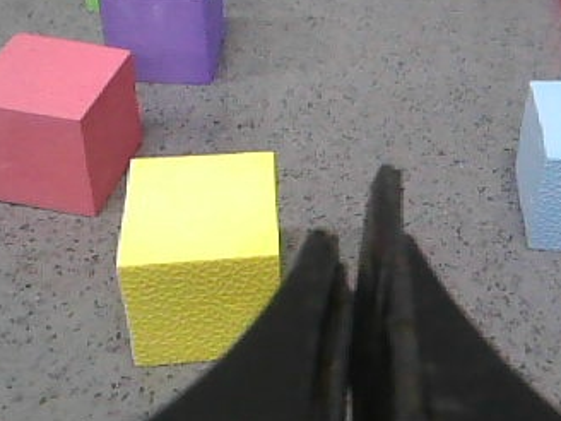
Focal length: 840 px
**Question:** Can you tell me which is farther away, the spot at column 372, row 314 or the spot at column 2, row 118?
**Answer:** the spot at column 2, row 118

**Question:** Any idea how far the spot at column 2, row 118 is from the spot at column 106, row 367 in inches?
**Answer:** 4.8 inches

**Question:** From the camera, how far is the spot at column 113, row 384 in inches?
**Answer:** 14.1 inches

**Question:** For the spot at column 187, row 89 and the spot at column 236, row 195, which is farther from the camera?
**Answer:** the spot at column 187, row 89

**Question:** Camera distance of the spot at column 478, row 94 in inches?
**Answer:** 19.5 inches

